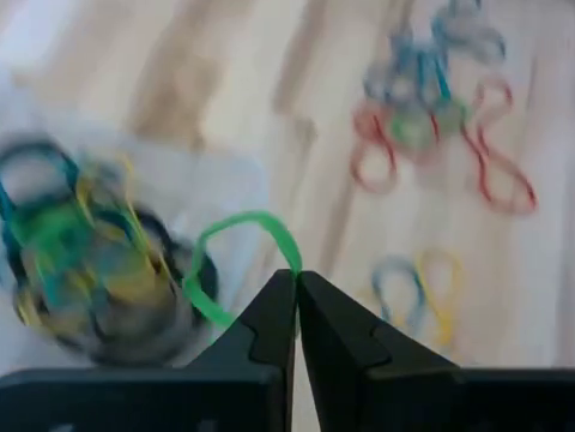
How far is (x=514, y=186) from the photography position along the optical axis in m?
0.341

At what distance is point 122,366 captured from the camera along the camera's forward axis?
0.219 meters

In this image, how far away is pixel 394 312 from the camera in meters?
0.285

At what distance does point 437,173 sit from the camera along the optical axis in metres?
0.330

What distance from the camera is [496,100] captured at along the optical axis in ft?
1.203

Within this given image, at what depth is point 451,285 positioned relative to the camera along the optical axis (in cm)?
30.1

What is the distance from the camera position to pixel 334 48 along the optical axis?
34.9cm

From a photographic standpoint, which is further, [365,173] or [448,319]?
[365,173]

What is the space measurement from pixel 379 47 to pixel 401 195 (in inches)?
5.64

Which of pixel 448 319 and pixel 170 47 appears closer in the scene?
pixel 448 319

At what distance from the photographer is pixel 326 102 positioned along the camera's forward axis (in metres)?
0.329

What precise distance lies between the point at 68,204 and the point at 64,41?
0.157 m

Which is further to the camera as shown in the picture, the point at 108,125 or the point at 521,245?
the point at 521,245

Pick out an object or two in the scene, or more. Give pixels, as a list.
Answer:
- green rubber band (234,245)

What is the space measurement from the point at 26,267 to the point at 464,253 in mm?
303

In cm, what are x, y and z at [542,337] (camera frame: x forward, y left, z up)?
(30.3, -19.2, -9.2)

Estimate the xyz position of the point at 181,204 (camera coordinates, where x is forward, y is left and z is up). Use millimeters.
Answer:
(278, 78, 8)
